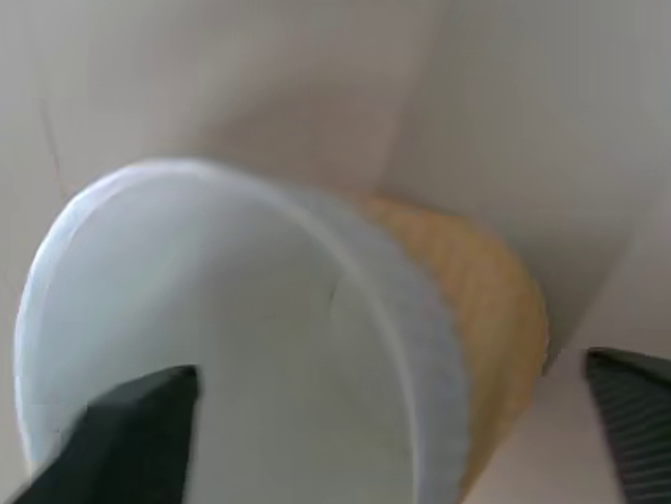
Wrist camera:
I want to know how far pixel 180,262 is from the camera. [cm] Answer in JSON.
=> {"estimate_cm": 11.1}
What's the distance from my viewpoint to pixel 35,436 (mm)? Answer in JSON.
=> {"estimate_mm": 112}
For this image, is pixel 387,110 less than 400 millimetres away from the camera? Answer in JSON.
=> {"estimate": true}
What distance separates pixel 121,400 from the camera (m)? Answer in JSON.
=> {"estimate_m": 0.079}
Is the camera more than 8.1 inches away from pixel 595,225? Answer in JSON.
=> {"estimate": false}
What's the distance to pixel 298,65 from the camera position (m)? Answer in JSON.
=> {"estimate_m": 0.171}
